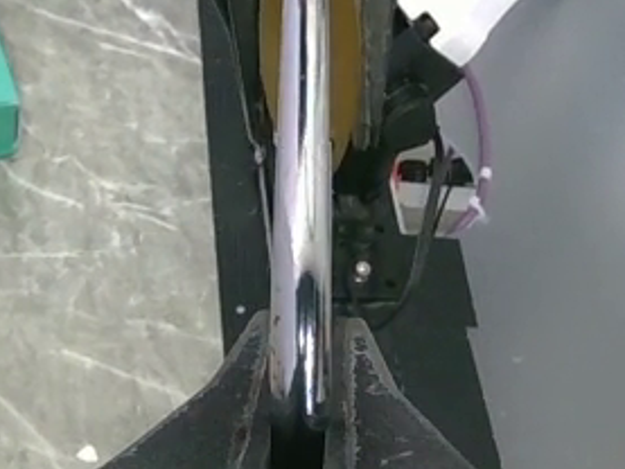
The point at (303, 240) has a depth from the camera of 11.2 centimeters.
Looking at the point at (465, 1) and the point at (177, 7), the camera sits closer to the point at (465, 1).
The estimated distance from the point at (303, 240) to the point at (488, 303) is 46.7 centimeters.
